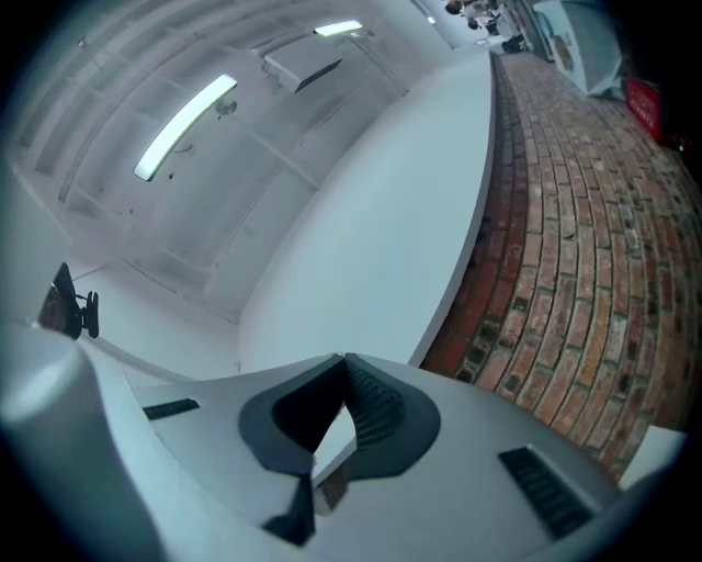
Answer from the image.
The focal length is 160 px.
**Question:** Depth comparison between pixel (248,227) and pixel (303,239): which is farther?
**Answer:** Looks like pixel (248,227).

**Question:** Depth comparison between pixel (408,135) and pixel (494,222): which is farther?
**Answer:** Looks like pixel (408,135).

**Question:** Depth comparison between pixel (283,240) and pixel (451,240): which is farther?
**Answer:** Looks like pixel (283,240).

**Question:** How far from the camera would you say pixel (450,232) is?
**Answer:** Around 41.0 cm.

